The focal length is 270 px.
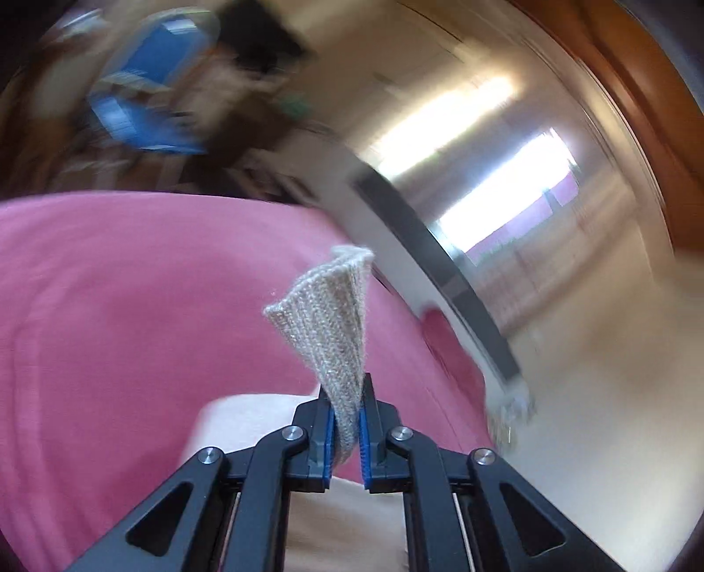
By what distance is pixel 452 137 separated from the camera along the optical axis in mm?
1495

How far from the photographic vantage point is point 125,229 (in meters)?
0.26

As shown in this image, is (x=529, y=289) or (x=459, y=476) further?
(x=529, y=289)

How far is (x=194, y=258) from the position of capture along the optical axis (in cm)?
36.3

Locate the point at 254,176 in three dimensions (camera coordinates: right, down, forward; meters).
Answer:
(-0.554, -0.770, 1.447)

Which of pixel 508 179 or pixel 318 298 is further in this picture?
pixel 508 179

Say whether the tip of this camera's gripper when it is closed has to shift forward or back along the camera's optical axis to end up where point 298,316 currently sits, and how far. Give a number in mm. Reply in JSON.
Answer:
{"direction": "back", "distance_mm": 37}

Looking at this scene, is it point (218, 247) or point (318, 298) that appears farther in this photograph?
point (218, 247)

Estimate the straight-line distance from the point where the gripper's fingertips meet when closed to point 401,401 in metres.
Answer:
0.57

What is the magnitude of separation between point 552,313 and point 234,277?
2270mm

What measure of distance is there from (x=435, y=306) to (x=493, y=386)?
855 mm

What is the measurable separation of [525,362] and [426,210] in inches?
58.23

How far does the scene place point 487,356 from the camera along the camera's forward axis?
179.3 cm

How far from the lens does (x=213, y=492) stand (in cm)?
5.1

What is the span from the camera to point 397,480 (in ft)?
0.21

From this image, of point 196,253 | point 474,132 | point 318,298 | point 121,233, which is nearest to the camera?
point 318,298

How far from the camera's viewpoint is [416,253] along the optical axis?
66.62 inches

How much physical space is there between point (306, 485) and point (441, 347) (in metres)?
1.63

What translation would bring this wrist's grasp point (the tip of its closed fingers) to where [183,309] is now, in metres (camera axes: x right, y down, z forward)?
(-0.201, -0.027, 0.161)

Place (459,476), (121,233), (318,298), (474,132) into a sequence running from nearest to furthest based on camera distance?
1. (459,476)
2. (318,298)
3. (121,233)
4. (474,132)

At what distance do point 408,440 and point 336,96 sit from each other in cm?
228.7

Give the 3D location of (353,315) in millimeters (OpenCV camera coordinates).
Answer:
(3, 4, 95)

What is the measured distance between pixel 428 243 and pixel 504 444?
1.76m

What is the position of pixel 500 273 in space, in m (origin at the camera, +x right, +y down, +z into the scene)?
(1.092, -0.209, 1.694)

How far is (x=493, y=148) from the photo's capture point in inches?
56.88

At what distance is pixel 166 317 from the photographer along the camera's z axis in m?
0.26

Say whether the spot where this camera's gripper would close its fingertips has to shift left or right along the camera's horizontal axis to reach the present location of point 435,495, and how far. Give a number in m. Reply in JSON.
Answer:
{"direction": "right", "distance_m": 0.022}
